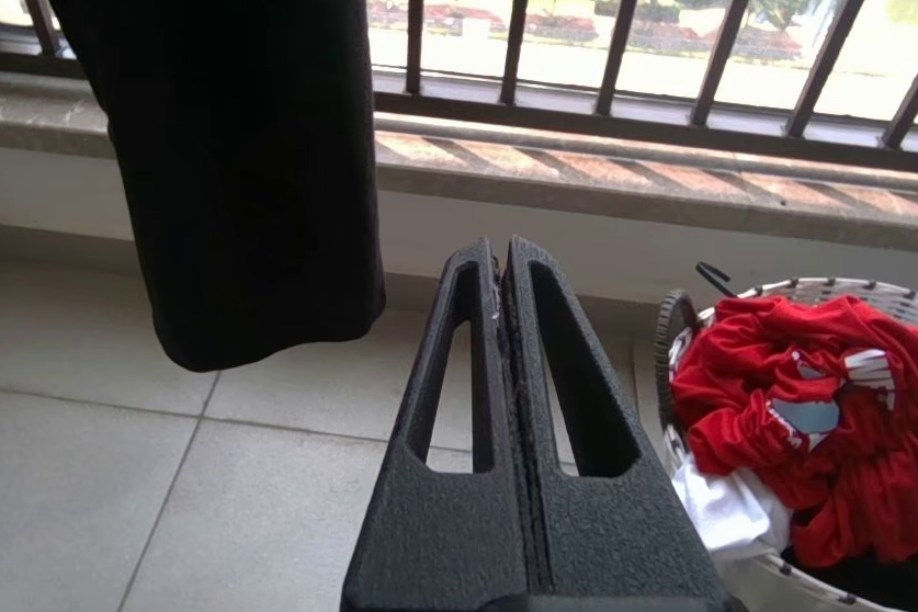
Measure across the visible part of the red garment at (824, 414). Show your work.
True size ~ 21.7 cm
Opposite edges: (756, 298), (908, 556)
Size in the image = sqrt((908 - 756)**2 + (556 - 298)**2) = 299 px
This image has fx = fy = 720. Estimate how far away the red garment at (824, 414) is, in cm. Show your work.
Depth = focal length * true size / size in the image = 720 * 21.7 / 299 = 52.3 cm
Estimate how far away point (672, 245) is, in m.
0.969
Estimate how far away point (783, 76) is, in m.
0.926
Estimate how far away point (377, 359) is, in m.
1.052
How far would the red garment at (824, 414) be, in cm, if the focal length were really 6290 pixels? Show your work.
Depth = focal length * true size / size in the image = 6290 * 21.7 / 299 = 456.5 cm
